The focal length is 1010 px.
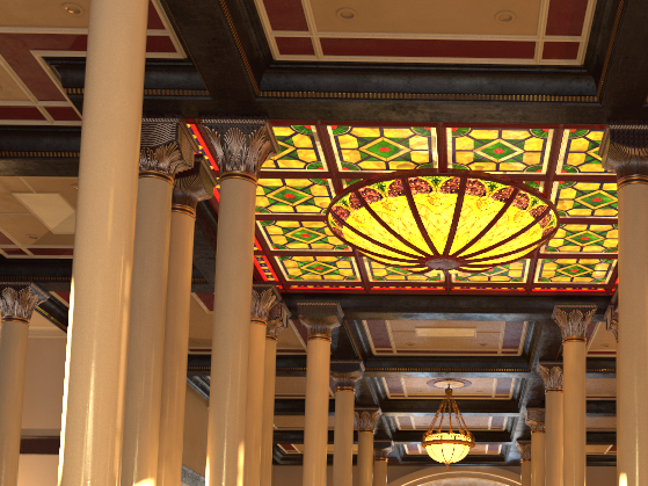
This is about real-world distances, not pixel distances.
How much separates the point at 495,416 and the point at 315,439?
10696 millimetres

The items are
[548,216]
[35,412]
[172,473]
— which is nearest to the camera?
[172,473]

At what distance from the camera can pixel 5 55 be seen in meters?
10.6

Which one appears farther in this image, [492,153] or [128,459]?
[492,153]

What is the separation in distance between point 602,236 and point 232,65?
599cm

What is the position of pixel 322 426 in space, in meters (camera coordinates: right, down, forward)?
(-0.05, 2.70, 15.31)

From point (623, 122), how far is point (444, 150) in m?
2.16

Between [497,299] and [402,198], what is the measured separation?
436cm

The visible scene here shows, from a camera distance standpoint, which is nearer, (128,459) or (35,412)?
(128,459)

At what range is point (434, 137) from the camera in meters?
11.4

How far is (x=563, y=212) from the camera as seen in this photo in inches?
510

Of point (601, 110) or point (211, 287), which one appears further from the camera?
point (211, 287)

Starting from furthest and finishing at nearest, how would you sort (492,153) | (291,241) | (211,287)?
1. (211,287)
2. (291,241)
3. (492,153)

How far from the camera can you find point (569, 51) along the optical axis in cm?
968

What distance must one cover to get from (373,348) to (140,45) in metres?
12.6

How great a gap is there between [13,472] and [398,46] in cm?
866

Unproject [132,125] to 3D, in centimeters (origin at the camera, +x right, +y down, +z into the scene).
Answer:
(-119, -69, 707)

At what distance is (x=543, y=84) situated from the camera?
32.7 ft

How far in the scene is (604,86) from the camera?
9.62 m

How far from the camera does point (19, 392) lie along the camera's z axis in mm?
15287

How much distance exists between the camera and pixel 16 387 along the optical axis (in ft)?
50.1

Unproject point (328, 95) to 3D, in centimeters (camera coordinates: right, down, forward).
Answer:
(5, -134, 1024)

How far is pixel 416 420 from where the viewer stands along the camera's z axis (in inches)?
1007
